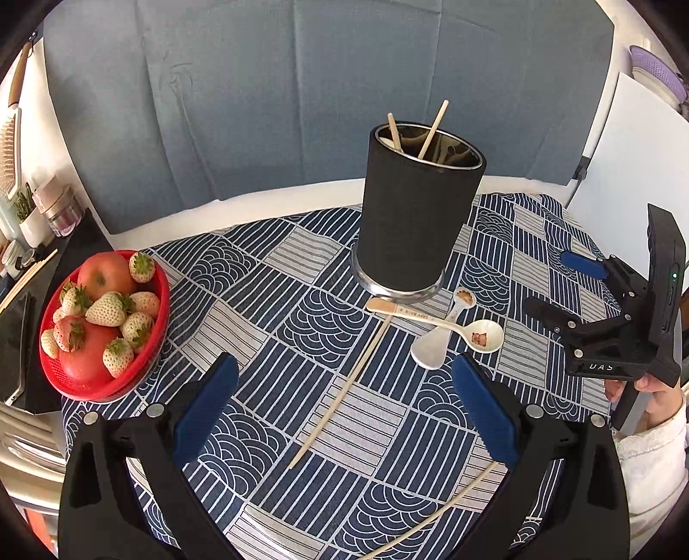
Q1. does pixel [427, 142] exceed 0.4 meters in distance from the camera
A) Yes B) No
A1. B) No

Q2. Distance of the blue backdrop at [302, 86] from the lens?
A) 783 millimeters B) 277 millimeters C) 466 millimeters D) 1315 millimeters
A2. B) 277 millimeters

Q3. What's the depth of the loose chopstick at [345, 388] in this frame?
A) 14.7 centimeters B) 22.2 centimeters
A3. B) 22.2 centimeters

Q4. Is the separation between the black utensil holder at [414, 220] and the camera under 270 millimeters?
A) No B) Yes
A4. B) Yes

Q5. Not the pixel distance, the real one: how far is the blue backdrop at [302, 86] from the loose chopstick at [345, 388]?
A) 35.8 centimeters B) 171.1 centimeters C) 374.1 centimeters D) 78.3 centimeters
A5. A) 35.8 centimeters

